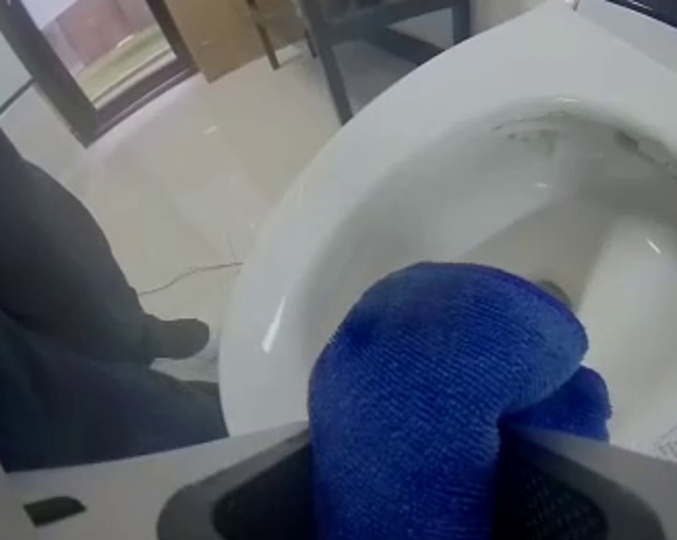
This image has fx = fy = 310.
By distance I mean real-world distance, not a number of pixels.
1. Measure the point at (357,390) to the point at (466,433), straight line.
around 4 cm
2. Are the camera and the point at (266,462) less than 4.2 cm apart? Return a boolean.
false
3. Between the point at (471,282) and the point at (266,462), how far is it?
around 8 cm
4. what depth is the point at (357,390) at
around 9 cm
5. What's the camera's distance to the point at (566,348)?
around 9 cm
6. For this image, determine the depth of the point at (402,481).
around 8 cm
